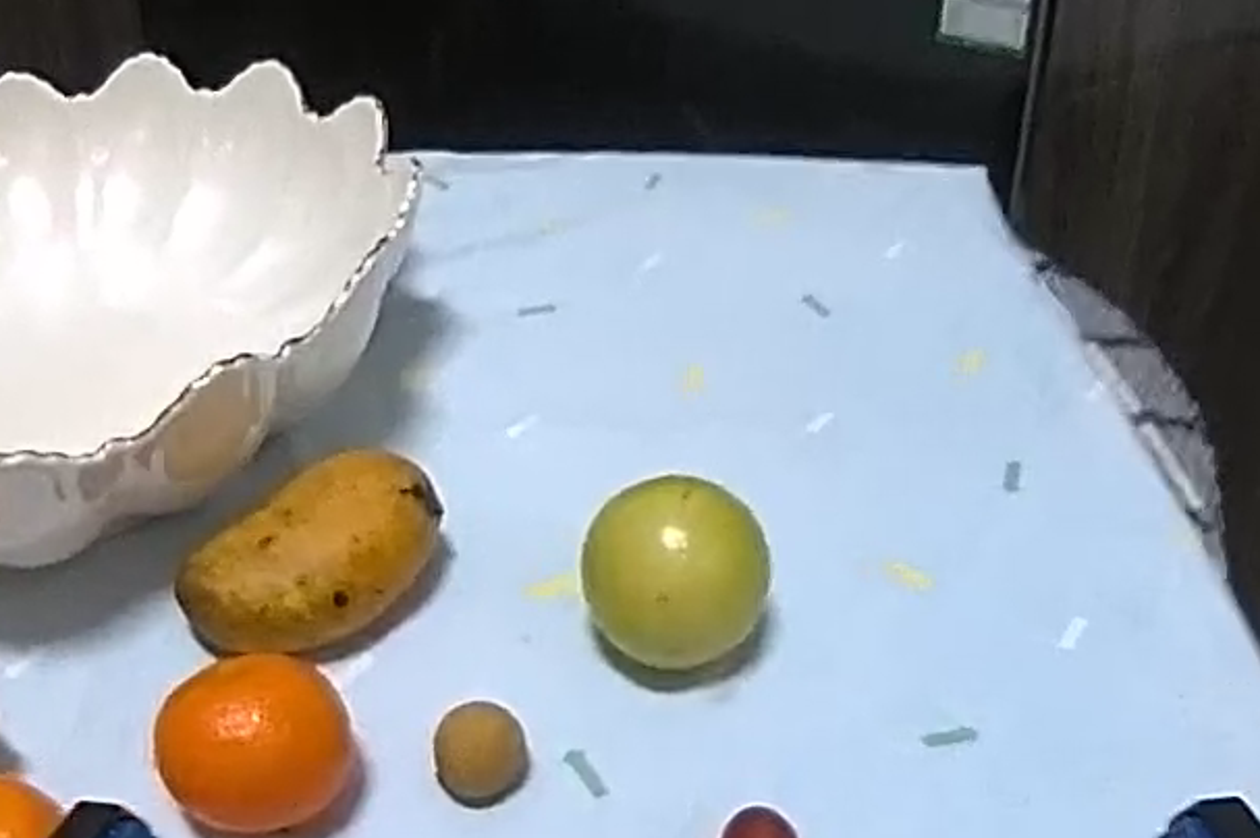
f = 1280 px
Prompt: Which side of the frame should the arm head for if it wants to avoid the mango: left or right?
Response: right

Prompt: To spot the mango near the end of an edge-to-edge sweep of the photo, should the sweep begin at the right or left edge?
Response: right

